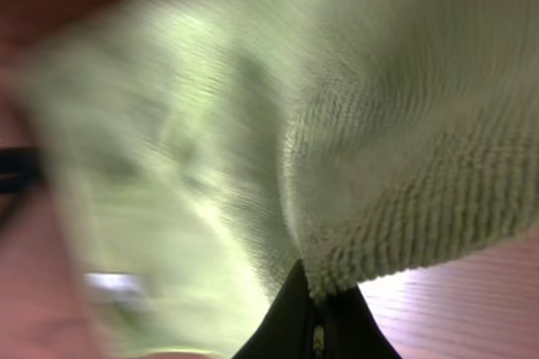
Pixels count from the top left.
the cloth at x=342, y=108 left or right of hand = right
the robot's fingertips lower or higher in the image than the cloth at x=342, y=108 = lower
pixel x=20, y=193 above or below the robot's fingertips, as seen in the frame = above
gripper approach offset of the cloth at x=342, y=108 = 10 cm
